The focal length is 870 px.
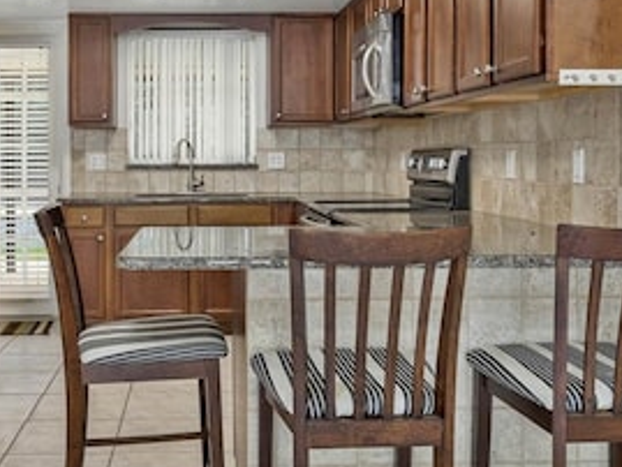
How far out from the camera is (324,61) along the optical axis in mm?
5718

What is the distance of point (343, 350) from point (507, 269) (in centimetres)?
59

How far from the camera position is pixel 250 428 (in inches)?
95.8

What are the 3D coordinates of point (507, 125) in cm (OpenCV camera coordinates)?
(82, -46, 379)

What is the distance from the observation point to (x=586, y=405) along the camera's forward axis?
2.02 metres

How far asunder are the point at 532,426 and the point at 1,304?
4.38 meters

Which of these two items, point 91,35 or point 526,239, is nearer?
point 526,239

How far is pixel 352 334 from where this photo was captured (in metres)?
2.39

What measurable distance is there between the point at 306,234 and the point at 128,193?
426cm

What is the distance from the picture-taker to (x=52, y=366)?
15.3 feet

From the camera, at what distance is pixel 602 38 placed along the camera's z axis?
248 cm

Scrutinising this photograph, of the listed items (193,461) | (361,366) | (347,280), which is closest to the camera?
(361,366)

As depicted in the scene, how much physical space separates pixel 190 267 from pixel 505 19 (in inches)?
51.3

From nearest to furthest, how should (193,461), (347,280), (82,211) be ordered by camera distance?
(347,280)
(193,461)
(82,211)

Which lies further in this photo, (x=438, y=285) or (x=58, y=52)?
(x=58, y=52)

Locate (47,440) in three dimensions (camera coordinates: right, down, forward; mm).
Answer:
(-1067, 833, 3459)

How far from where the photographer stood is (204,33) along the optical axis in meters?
5.80

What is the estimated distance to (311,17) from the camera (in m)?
5.68

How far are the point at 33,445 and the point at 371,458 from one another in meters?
1.59

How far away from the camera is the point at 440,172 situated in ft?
14.5

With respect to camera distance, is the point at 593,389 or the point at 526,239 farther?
the point at 526,239

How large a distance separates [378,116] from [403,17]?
41.8 inches

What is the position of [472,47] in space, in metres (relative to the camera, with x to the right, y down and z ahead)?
(0.56, -0.65, 3.07)
